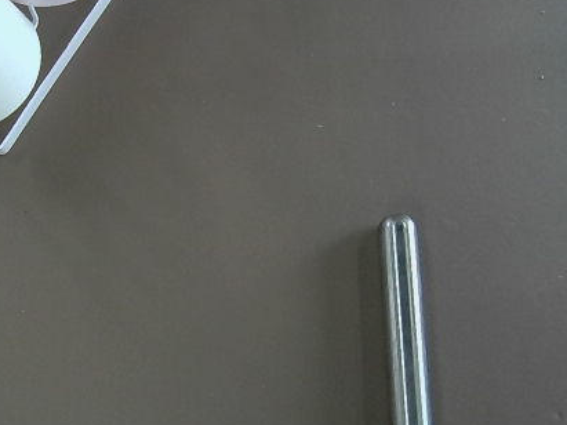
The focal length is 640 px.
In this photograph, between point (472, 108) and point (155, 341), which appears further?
point (472, 108)

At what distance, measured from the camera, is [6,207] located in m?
0.39

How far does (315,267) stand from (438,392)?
0.358 feet

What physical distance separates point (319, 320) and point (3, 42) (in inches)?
9.74

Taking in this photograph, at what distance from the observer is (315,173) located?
1.382ft

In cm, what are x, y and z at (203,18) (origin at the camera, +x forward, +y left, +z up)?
(42.1, 5.3, 13.0)

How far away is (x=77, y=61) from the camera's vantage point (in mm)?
406

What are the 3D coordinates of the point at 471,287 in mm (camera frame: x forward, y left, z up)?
(428, -120, -48)

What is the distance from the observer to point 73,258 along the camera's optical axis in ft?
1.29

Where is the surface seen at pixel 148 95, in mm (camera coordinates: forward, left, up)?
(411, 88, 76)

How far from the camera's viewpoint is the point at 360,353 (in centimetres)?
41.4

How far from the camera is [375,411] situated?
41.2 centimetres

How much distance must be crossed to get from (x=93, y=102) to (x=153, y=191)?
70 millimetres

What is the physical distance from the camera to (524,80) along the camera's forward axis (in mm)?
447

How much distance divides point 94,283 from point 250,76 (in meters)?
0.17

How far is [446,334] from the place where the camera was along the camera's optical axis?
0.42 meters

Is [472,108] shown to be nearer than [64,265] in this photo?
No

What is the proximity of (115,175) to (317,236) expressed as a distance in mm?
136

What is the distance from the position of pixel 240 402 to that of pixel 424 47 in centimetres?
26.2

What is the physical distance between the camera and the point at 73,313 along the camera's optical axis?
0.39 meters

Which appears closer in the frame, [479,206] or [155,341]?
[155,341]
